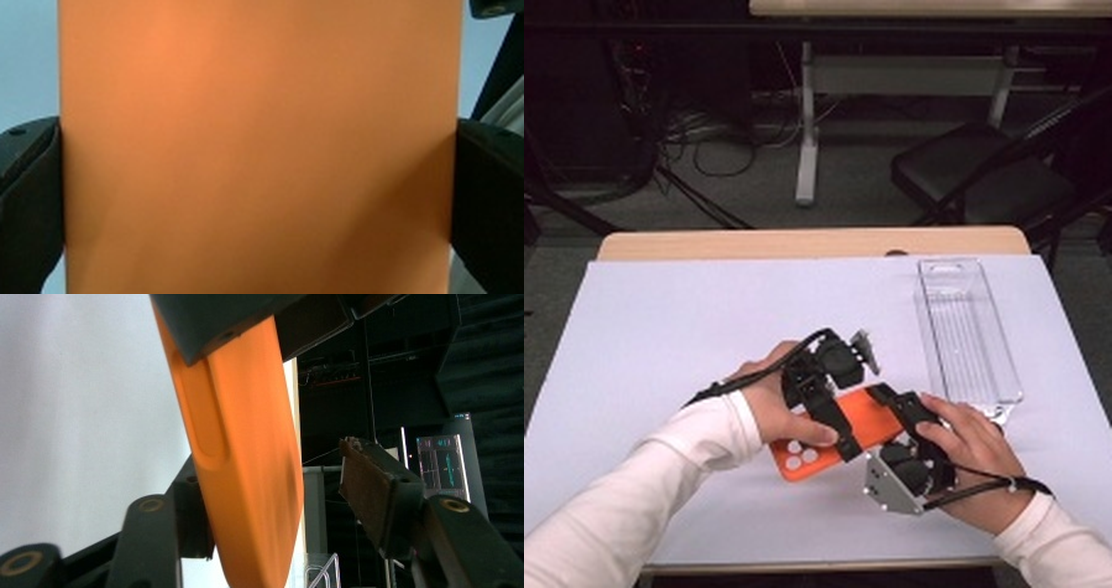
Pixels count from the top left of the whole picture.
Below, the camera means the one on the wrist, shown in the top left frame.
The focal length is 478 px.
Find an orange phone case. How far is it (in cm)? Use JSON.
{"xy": [257, 134], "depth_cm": 8.3}
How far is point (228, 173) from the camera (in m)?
0.084
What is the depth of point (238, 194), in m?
0.084
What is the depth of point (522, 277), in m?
0.069
